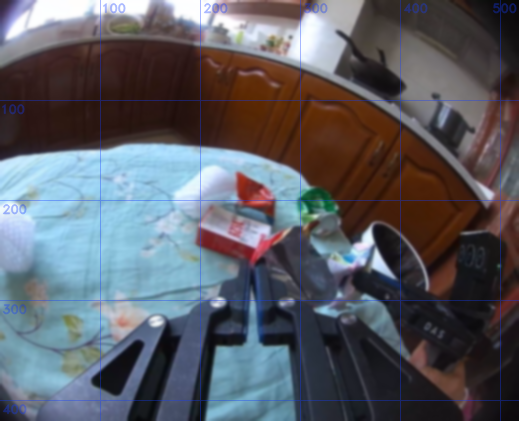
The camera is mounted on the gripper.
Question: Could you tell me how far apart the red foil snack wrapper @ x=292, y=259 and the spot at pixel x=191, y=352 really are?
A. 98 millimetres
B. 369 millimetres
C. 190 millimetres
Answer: A. 98 millimetres

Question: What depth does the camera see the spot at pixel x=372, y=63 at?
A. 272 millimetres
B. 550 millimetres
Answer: B. 550 millimetres

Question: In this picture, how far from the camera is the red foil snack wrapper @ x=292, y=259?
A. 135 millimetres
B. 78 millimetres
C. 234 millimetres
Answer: A. 135 millimetres

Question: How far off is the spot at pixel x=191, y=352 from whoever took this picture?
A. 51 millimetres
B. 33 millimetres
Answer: A. 51 millimetres

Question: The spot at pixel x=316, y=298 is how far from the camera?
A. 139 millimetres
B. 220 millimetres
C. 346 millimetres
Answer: A. 139 millimetres

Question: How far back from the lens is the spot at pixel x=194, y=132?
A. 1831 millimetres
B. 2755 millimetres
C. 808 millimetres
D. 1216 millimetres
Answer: D. 1216 millimetres

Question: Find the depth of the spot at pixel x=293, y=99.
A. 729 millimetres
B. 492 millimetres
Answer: A. 729 millimetres

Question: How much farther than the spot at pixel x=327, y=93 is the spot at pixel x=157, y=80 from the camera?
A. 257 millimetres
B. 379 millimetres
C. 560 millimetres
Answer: B. 379 millimetres

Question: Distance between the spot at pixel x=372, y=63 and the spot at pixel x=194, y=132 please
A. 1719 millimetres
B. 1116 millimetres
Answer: B. 1116 millimetres

